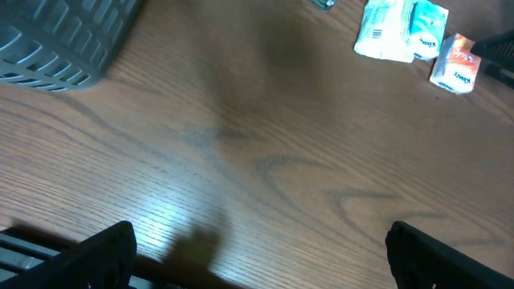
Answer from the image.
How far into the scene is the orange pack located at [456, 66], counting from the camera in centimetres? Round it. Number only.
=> 37
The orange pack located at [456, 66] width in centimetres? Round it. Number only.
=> 6
